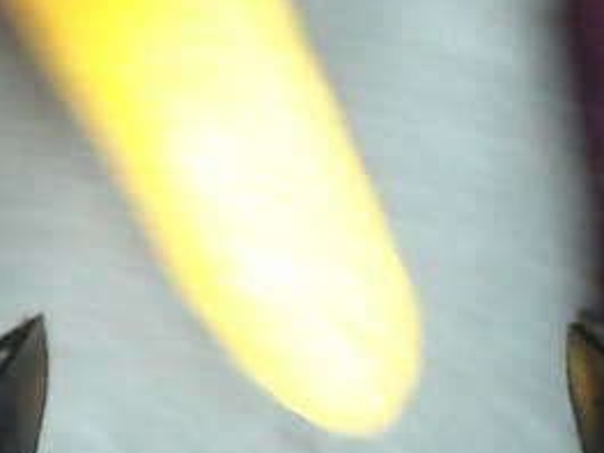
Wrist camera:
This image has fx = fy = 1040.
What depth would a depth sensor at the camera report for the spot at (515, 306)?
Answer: 28.5 cm
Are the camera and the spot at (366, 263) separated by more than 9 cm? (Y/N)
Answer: Y
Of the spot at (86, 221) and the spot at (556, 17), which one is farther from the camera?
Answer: the spot at (556, 17)
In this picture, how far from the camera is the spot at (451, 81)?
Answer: 26.7 cm
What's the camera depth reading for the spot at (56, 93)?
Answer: 22.0 cm
